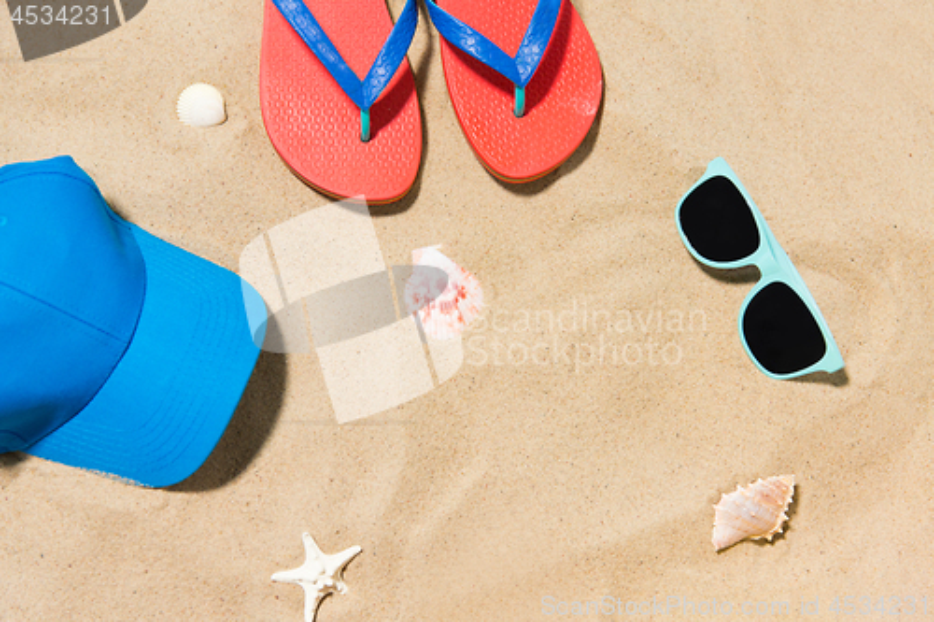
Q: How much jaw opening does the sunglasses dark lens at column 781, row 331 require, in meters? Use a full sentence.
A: The sunglasses dark lens at column 781, row 331 has a width of 0.055 meters.
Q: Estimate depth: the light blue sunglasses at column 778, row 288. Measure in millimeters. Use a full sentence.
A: The light blue sunglasses at column 778, row 288 lies at roughly 415 millimeters from the camera.
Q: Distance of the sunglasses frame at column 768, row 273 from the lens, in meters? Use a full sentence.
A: In camera coordinates, the sunglasses frame at column 768, row 273 has a depth of 0.416 meters.
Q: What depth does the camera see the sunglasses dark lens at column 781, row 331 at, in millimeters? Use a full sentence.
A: Relative to the camera, the sunglasses dark lens at column 781, row 331 sits at a depth of 417 millimeters.
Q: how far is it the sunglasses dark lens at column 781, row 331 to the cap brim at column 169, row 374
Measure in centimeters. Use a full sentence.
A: A straight line from the sunglasses dark lens at column 781, row 331 to the cap brim at column 169, row 374 would be 35.2 centimeters long.
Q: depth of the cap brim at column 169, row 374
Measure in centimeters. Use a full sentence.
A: Seen from the camera, the cap brim at column 169, row 374 lies at a depth of 33.8 centimeters.
